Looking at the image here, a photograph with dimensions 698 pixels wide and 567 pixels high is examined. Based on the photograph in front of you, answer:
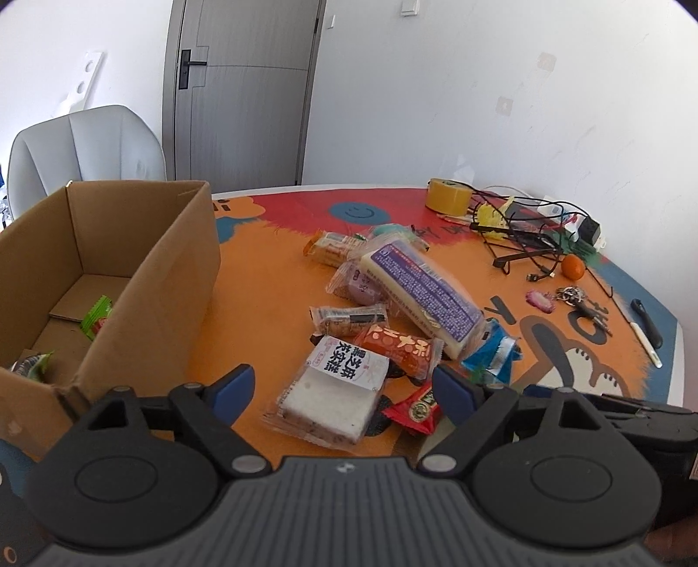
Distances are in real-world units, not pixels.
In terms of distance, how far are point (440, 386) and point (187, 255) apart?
16.1cm

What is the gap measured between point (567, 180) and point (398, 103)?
2.464 feet

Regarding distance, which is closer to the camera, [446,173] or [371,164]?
[446,173]

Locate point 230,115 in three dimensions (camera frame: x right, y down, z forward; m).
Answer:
(-0.645, -0.996, 1.561)

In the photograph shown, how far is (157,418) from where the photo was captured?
0.08 metres

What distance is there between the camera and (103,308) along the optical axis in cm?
18.8

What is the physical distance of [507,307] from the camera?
0.33 m

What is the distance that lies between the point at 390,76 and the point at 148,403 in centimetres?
139.7

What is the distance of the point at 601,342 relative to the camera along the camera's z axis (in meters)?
0.30

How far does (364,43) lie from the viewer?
3.881ft

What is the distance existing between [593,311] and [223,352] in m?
0.44

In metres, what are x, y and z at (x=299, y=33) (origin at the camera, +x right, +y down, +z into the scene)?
(-0.259, -1.495, 1.427)

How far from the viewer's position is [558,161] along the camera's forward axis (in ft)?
2.14

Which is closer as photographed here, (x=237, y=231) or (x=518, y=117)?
(x=237, y=231)

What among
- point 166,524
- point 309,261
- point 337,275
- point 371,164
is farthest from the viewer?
point 371,164

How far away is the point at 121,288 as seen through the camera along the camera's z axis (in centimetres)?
24.7

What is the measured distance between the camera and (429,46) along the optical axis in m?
0.89
